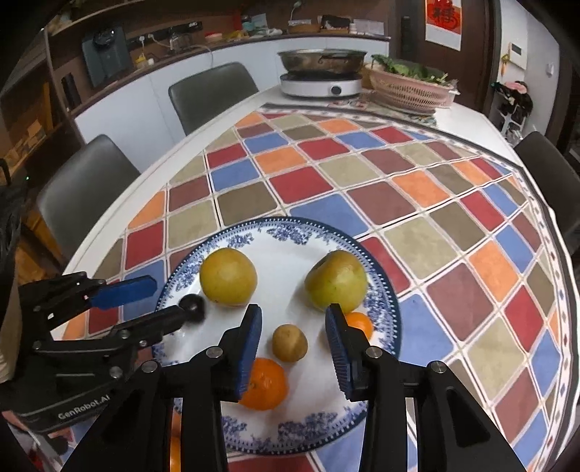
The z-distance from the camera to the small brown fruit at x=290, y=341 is 14.3 cm.
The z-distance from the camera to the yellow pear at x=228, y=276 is 16.3 cm.
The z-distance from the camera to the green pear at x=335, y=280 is 15.1 cm.
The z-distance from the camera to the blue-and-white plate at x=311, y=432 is 11.7 cm.
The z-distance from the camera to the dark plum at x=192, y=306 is 16.8 cm.
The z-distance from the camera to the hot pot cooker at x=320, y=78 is 46.3 cm.
